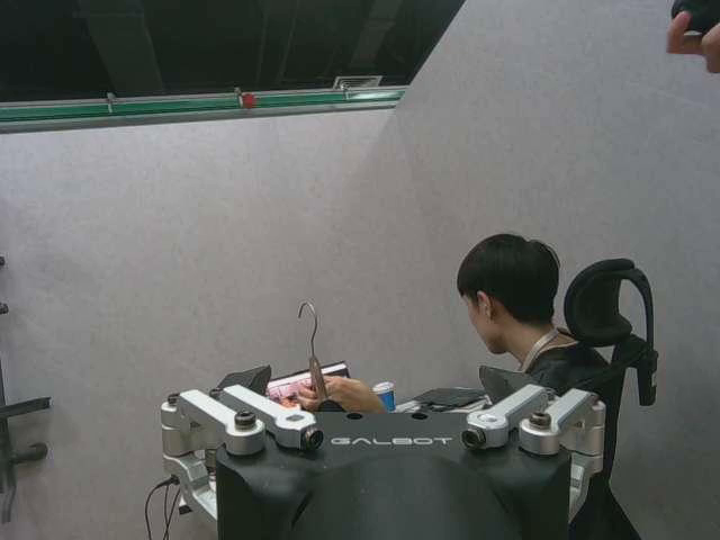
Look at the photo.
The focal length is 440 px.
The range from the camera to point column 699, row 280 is 1.032 m.
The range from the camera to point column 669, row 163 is 1.046 m.
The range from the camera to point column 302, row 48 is 4.300 m.
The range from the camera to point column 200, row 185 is 1.920 m.
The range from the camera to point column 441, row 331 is 2.110 m.
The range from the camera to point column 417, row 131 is 2.100 m.
